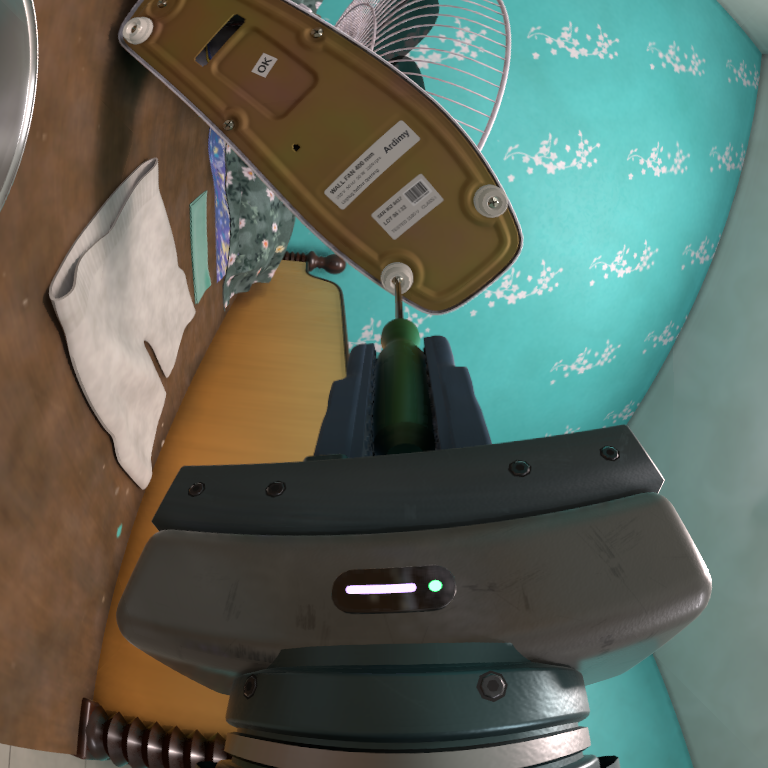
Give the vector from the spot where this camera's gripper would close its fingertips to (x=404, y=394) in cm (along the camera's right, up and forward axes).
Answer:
(-0.1, -1.4, -3.9)

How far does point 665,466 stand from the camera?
5.567 ft

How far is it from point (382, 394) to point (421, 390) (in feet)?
0.046

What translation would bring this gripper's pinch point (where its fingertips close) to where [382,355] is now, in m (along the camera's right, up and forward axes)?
(-0.008, 0.001, -0.009)

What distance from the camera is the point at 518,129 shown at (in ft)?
3.389

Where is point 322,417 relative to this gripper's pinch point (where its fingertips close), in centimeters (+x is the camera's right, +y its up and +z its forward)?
(-10.2, -6.2, 39.7)

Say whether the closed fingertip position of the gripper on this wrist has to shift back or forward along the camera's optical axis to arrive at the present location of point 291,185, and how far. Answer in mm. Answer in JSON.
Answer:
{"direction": "forward", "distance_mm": 60}

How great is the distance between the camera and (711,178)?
3.680ft

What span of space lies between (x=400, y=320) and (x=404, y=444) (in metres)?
0.080

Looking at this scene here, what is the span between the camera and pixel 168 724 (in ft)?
0.587

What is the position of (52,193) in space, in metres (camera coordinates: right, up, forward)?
(-0.219, 0.126, 0.150)

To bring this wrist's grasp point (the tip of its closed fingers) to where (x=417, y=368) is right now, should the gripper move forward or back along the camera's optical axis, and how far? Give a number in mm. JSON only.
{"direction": "back", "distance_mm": 21}

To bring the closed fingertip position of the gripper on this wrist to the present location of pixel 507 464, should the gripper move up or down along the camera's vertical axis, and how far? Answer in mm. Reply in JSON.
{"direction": "down", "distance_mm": 27}

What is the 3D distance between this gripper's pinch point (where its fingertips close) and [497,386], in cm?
163.6

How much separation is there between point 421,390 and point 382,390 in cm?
1.4

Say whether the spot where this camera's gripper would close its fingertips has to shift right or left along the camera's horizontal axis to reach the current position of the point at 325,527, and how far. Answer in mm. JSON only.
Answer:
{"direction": "left", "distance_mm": 18}

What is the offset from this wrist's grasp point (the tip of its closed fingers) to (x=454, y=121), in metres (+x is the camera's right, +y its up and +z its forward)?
(0.039, 0.161, 0.033)

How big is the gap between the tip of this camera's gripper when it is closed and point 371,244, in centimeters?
12.6

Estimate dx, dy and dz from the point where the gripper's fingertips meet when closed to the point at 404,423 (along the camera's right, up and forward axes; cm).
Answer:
(-0.1, -2.3, -4.9)

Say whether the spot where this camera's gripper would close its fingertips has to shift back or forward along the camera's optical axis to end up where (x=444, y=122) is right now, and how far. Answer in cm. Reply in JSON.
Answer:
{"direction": "forward", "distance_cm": 3.6}
